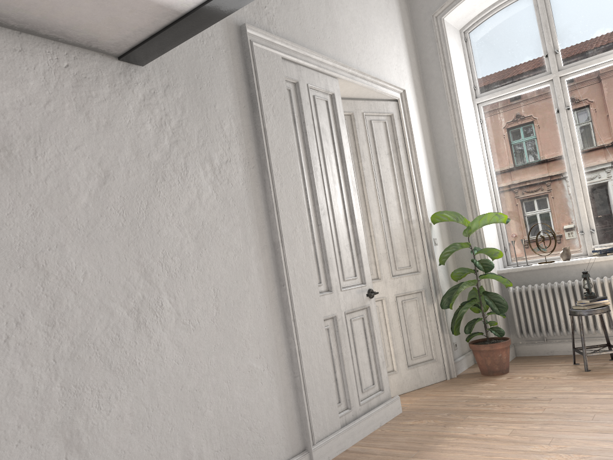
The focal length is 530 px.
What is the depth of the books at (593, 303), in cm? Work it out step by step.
Endpoints: (572, 306), (609, 304)
Actual size ≈ 33.2 cm
Apparent size = sqrt((609 - 572)^2 + (306 - 304)^2) = 37 px
Distance = focal length * actual size / apparent size = 530 * 33.2 / 37 = 475.6 cm
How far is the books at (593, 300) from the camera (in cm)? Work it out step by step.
Endpoints: (576, 303), (607, 297)
Actual size ≈ 28.9 cm
Apparent size = sqrt((607 - 576)^2 + (303 - 297)^2) = 32 px
Distance = focal length * actual size / apparent size = 530 * 28.9 / 32 = 478.7 cm
